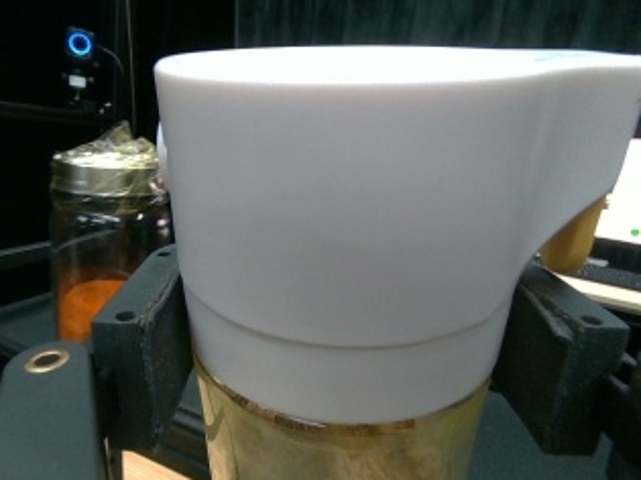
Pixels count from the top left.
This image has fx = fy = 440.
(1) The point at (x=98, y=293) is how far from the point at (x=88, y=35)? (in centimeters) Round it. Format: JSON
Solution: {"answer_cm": 117}
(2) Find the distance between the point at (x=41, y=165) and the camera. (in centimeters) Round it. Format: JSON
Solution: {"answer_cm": 110}
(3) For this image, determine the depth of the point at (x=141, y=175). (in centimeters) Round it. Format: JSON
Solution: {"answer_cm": 19}
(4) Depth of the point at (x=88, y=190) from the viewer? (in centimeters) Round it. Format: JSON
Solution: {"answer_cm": 19}
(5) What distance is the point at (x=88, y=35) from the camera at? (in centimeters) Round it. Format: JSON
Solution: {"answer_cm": 110}
